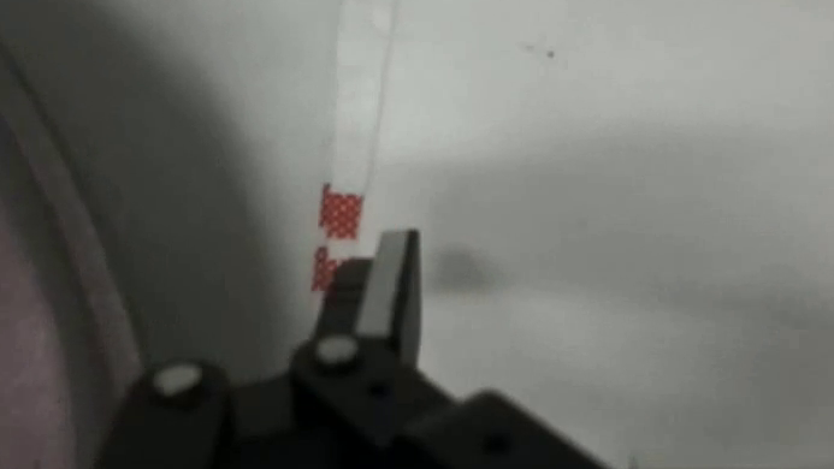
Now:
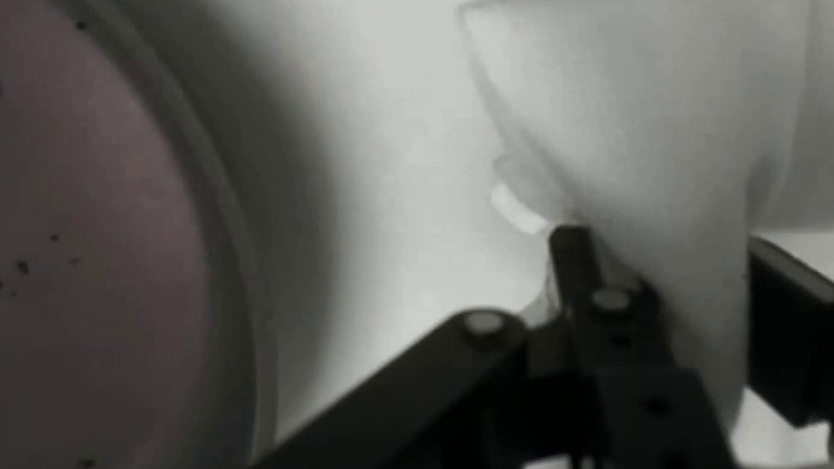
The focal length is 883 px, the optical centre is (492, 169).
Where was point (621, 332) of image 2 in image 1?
on the gripper
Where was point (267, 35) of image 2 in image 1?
[161, 39]
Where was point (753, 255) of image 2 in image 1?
on the gripper
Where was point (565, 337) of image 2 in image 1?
on the gripper
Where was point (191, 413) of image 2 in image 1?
out of view
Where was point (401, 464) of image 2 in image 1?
on the gripper
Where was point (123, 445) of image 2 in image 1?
out of view
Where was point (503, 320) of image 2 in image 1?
on the gripper
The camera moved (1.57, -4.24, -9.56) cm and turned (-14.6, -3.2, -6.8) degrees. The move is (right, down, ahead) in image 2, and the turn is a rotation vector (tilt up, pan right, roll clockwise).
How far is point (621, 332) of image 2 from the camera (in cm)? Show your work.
Same point in image 1: it moves with the camera, so can't triangulate
Estimated depth ≈ 12.2 cm
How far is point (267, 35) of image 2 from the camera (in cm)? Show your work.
Same point in image 1: (161, 39)
Lens distortion: small
Corrected for the turn = (161, 39) rotated by (14.6, 3.2, 6.8) degrees = (225, -239)
Parallax in y = -239 - 35 = -274 px
Pixels from centre = -239 - 169 = -408 px
Depth = (focal length · move down - pixels from centre · move ahead) / parallax = (883 · (-4.24) - (-408) · (-9.56)) / (-274) = (-3743.92 - 3900.48) / (-274) = -7644.4 / (-274) = 27.9 cm
